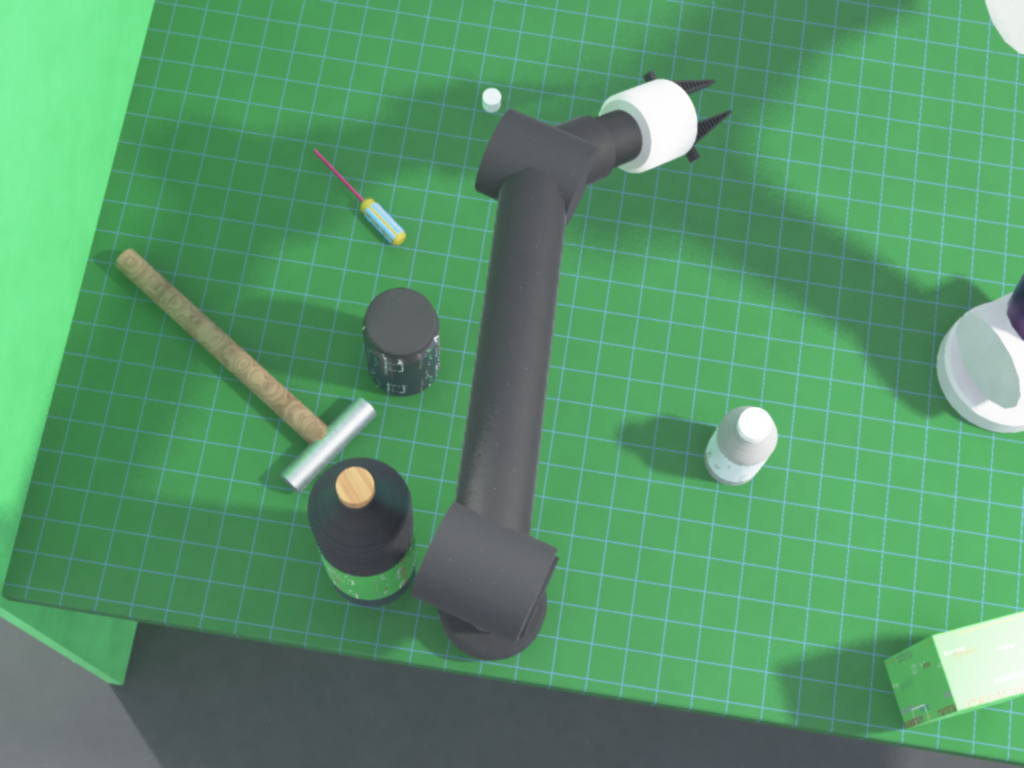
3D dist the jar at (402,341) to the hammer at (254,376) (meters): 0.18
distance from camera to the hammer at (254,376) (meters): 1.58
far object the spot at (370,119) vs the spot at (14,48): spot at (370,119)
estimated 3D distance, the bottle at (364,530) to the spot at (785,520) (meters): 0.49
the jar at (402,341) distance from lens (meters): 1.49
